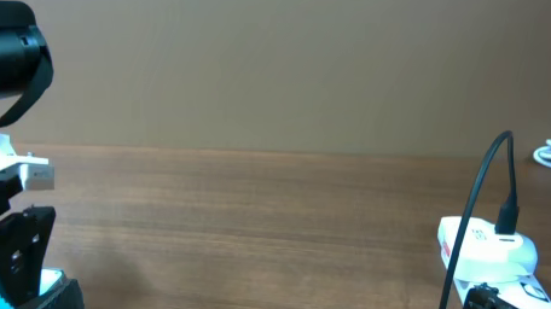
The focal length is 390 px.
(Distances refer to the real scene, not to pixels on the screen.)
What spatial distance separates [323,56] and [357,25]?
63 mm

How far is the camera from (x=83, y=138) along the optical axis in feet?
2.25

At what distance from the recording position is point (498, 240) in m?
0.33

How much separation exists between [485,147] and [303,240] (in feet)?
1.21

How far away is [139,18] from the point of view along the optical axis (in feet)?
1.95

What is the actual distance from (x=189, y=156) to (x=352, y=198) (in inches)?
10.89

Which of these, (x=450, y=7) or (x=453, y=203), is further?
(x=450, y=7)

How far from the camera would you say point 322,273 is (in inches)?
15.00

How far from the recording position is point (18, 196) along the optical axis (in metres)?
0.53

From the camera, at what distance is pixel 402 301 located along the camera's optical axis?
1.137 ft

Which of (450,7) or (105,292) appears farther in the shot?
(450,7)

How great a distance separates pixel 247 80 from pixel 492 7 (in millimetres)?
360

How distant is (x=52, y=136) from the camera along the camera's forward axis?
69.2 cm

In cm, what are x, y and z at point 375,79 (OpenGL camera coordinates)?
(15.0, 11.3, -59.3)

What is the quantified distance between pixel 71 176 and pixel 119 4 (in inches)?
10.54

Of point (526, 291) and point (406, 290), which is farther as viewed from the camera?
point (406, 290)

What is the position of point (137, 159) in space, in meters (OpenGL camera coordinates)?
(-0.223, -0.009, -0.630)

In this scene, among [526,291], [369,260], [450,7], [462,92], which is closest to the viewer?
[526,291]

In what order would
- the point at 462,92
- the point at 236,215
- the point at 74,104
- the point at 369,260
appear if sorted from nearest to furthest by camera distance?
the point at 369,260 → the point at 236,215 → the point at 462,92 → the point at 74,104

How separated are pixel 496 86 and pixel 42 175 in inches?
23.38

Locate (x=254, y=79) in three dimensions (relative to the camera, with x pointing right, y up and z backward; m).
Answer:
(-0.033, 0.117, -0.612)

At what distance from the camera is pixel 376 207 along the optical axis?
0.49m

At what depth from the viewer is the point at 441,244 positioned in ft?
1.37
